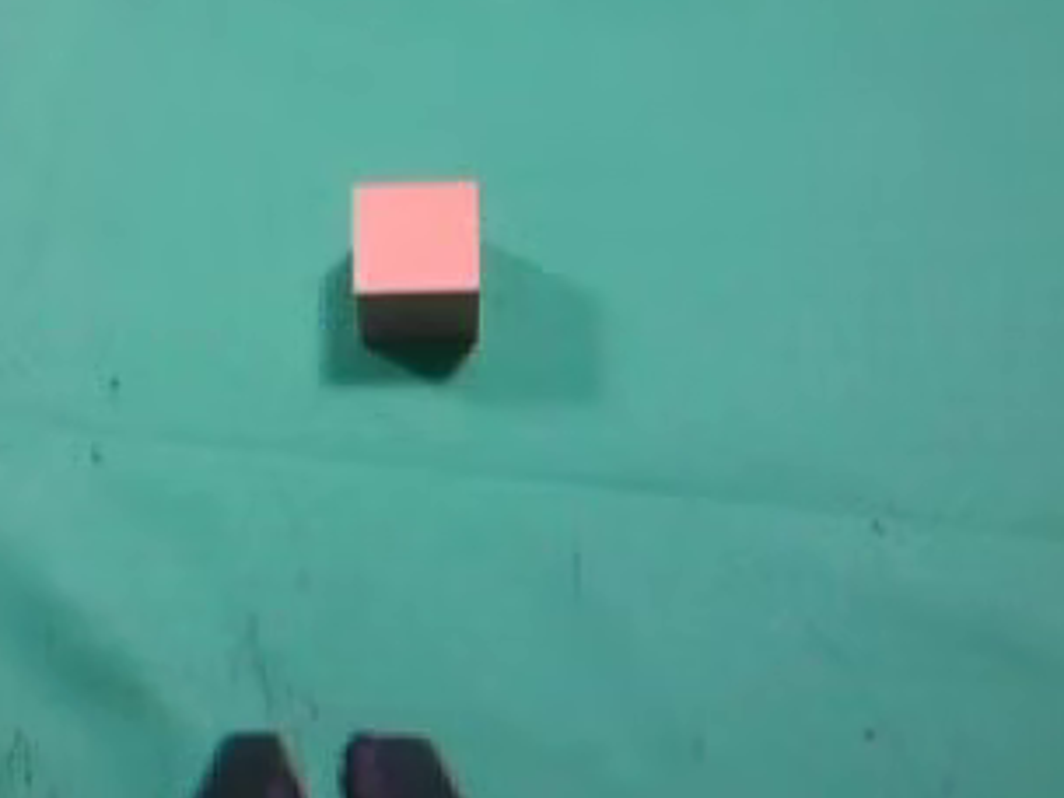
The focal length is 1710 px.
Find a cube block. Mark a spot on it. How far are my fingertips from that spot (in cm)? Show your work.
Where the fingertips would meet: at (309, 737), depth ≈ 12.1 cm
Cube block: at (421, 246), depth ≈ 42.3 cm
Forward = object depth − fingertip depth = 42.3 − 12.1 = 30.2 cm
Right of the fingertips ≈ 2.5 cm
Down from the fingertips ≈ -5.8 cm
Total distance = √(forward² + right² + down²) = √(30.2² + 2.5² + (-5.8)²) = 30.9 cm
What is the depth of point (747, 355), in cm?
44.0
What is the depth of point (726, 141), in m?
0.467
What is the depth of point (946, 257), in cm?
44.8
